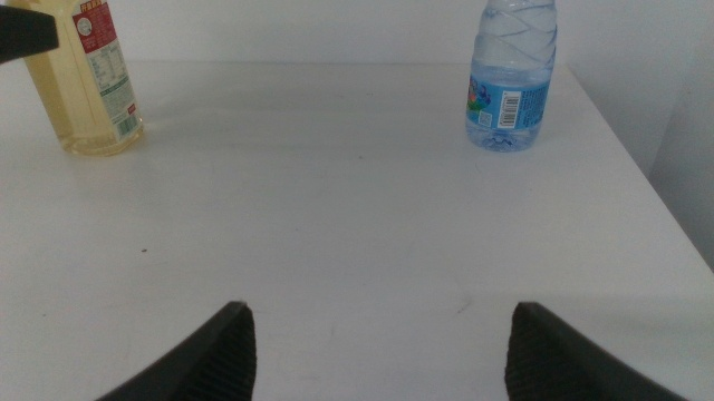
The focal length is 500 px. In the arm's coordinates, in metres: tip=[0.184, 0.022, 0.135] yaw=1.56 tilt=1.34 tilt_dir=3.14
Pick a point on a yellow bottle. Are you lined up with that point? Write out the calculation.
Yellow bottle: pixel (87, 84)
Spot straight below the gripper: below the picture
Offset right in the picture ≈ -0.225 m
Offset up in the picture ≈ 0.306 m
Picture right, in the arm's axes = (cos(yaw), sin(yaw)) = (cos(1.56), sin(1.56)) = (0.011, 1.000)
Picture up, in the arm's axes = (-sin(yaw), cos(yaw)) = (-1.000, 0.011)
Move = offset right * picture right + offset up * picture up = -0.225 * (0.011, 1.000) + 0.306 * (-1.000, 0.011) = (-0.308, -0.222) m
Goal = tip + move = (0.184, 0.022) + (-0.308, -0.222) = (-0.124, -0.200) m
Length of the move = sqrt((-0.308)^2 + (-0.222)^2) = 0.380 m
Lined up (within 0.02 m)? 0.380 >= 0.02, so no
